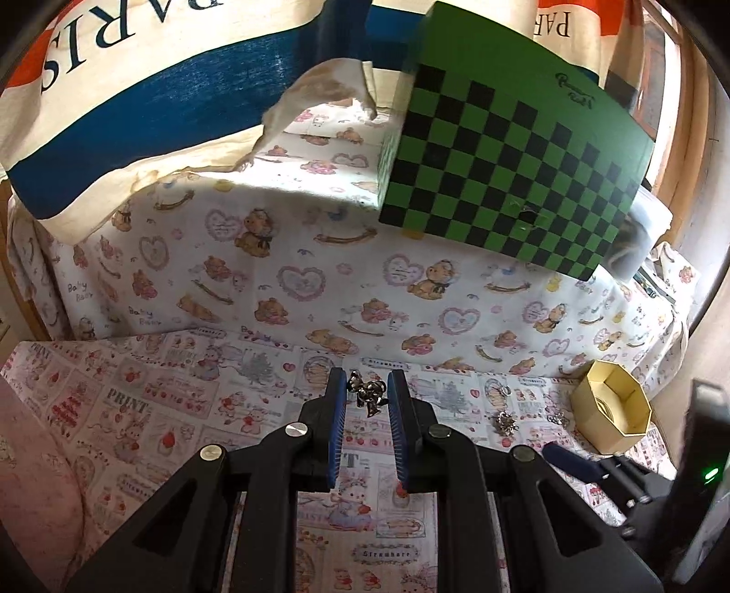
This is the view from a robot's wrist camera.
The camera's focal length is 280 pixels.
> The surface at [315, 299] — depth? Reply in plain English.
The surface at [315, 299] is at a depth of 21.7 centimeters.
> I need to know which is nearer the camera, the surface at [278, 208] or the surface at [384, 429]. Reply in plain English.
Of the surface at [278, 208] and the surface at [384, 429], the lower depth value goes to the surface at [278, 208].
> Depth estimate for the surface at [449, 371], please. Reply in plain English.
Relative to the camera, the surface at [449, 371] sits at a depth of 26.4 centimeters.
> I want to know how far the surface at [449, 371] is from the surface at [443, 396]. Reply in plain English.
Measured in 3D, the distance from the surface at [449, 371] to the surface at [443, 396] is 3.1 centimeters.
